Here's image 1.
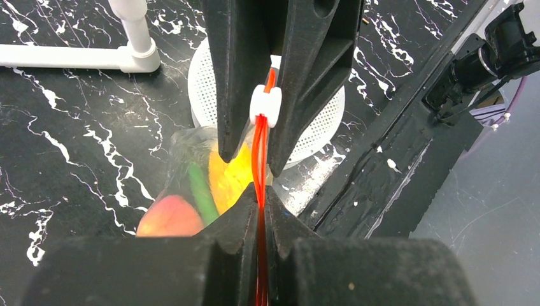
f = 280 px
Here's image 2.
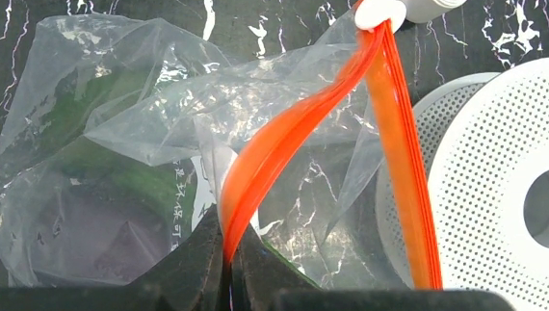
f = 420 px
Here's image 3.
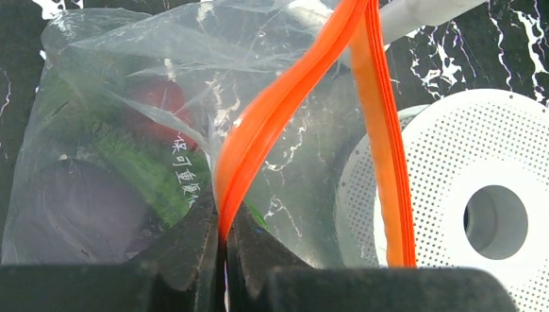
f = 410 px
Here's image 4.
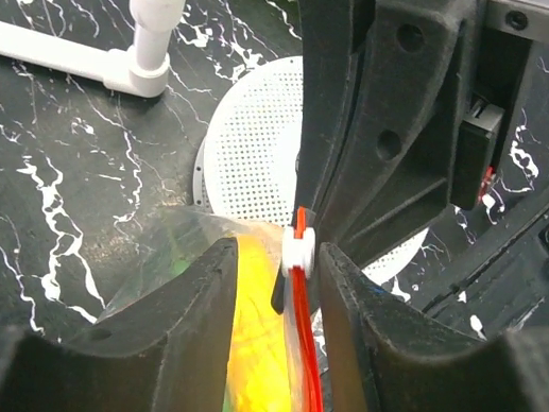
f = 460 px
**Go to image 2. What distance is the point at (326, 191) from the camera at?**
~32 cm

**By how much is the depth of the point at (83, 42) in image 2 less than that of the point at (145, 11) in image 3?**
5 cm

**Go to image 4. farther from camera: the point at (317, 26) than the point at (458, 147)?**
No

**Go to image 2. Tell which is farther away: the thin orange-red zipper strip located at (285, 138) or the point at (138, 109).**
The point at (138, 109)

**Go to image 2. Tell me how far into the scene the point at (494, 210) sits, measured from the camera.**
~28 cm

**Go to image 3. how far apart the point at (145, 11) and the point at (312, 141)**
~18 cm

